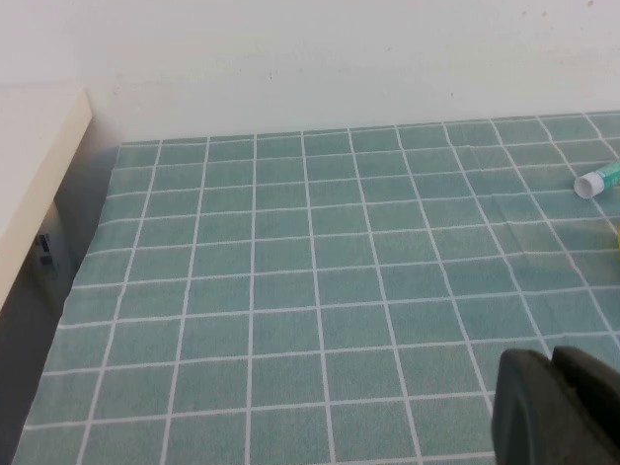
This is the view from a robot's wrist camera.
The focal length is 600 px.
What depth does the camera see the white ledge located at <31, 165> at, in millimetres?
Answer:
Somewhere near 468 mm.
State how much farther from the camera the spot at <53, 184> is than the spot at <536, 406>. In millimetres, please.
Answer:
by 395 mm
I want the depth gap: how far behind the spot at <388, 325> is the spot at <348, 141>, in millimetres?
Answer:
It's 188 mm farther away.
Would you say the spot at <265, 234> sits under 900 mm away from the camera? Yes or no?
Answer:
yes
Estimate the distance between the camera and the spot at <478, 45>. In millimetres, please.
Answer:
It's 568 mm away.
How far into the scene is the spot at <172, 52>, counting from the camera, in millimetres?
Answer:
I'd say 555 mm.
